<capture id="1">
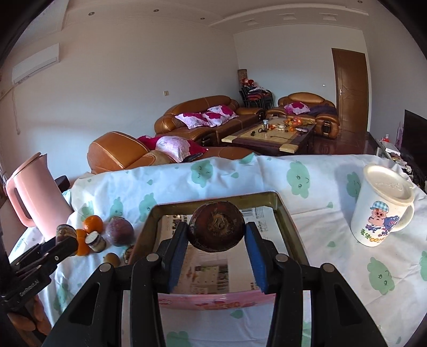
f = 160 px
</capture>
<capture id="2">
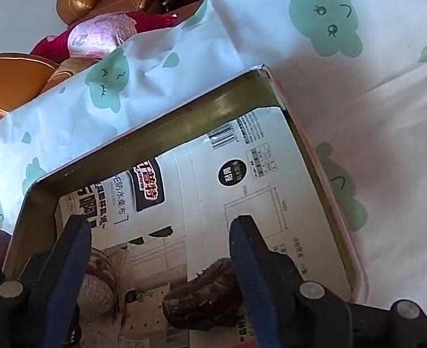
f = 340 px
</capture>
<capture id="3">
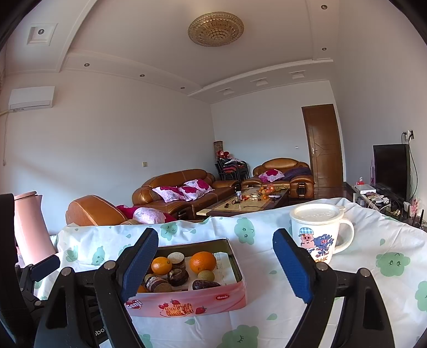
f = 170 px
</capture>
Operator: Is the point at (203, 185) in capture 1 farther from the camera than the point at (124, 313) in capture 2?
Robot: yes
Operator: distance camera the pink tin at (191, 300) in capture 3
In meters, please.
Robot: 0.17
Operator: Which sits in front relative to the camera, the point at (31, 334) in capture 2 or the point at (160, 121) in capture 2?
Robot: point at (31, 334) in capture 2
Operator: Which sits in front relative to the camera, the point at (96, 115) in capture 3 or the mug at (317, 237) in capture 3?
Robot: mug at (317, 237) in capture 3
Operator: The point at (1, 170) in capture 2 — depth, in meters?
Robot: 0.31
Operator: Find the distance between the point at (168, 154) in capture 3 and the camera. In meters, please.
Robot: 3.43
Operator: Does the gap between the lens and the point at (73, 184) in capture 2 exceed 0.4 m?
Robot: no
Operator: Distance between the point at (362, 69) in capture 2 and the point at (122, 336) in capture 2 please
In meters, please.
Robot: 0.22
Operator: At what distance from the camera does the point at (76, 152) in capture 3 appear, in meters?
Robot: 1.82
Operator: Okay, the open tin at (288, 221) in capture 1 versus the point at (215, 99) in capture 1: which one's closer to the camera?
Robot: open tin at (288, 221) in capture 1
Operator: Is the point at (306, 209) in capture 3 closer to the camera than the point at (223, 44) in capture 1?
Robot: yes
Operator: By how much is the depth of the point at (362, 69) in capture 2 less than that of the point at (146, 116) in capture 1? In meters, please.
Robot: 2.13
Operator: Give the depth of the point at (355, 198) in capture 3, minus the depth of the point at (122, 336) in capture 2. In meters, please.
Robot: 1.49
